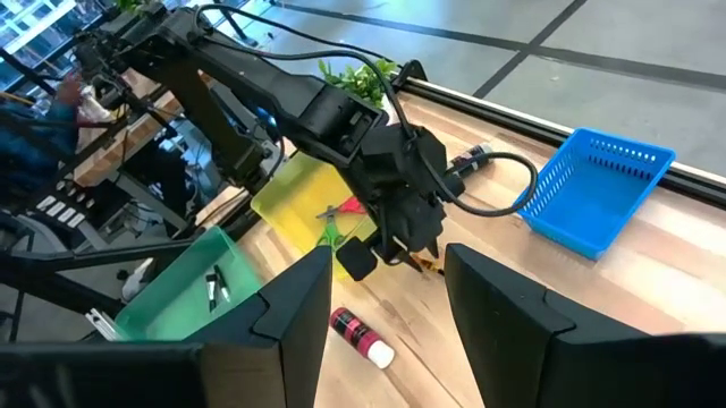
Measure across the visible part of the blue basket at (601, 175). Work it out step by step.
True size ~ 15.6 cm
Edges: (551, 239), (628, 139)
Apparent size = sqrt((628 - 551)**2 + (239 - 139)**2) = 126 px
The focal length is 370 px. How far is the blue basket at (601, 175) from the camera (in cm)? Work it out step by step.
Depth = focal length * true size / apparent size = 370 * 15.6 / 126 = 45.8 cm
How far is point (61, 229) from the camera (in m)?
1.640
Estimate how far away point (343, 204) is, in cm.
67.7
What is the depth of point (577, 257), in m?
0.445
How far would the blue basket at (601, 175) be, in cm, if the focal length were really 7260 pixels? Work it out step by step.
Depth = focal length * true size / apparent size = 7260 * 15.6 / 126 = 898.9 cm
